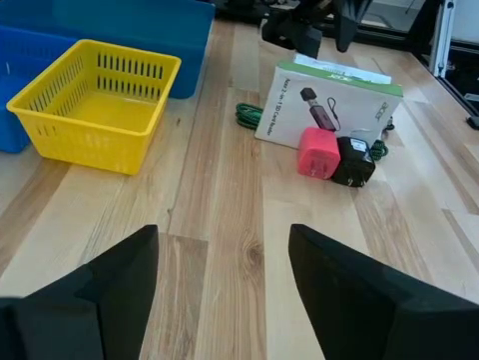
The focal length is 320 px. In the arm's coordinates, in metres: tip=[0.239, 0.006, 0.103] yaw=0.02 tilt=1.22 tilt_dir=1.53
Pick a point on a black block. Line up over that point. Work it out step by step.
Black block: at (355, 165)
Going straight down, the gripper lands: below the picture
Error right in the picture ≈ 0.147 m
Error up in the picture ≈ 0.165 m
Picture right, in the arm's axes = (cos(yaw), sin(yaw)) = (cos(0.02), sin(0.02)) = (1.000, 0.020)
Picture up, in the arm's axes = (-sin(yaw), cos(yaw)) = (-0.020, 1.000)
Move = error right × picture right + error up × picture up = 0.147 × (1.000, 0.020) + 0.165 × (-0.020, 1.000) = (0.144, 0.168) m
New position = tip + move = (0.239, 0.006) + (0.144, 0.168) = (0.383, 0.174) m
Length of the move = √(0.144² + 0.168²) = 0.221 m
Lined up already (within 0.02 m)? 0.221 ≥ 0.02, so no
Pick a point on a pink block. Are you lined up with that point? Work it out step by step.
Pink block: at (318, 153)
Going straight down, the gripper lands: below the picture
Error right in the picture ≈ 0.113 m
Error up in the picture ≈ 0.174 m
Picture right, in the arm's axes = (cos(yaw), sin(yaw)) = (cos(0.02), sin(0.02)) = (1.000, 0.020)
Picture up, in the arm's axes = (-sin(yaw), cos(yaw)) = (-0.020, 1.000)
Move = error right × picture right + error up × picture up = 0.113 × (1.000, 0.020) + 0.174 × (-0.020, 1.000) = (0.110, 0.176) m
New position = tip + move = (0.239, 0.006) + (0.110, 0.176) = (0.349, 0.182) m
Length of the move = √(0.110² + 0.176²) = 0.208 m
Lined up (within 0.02 m)? 0.208 ≥ 0.02, so no
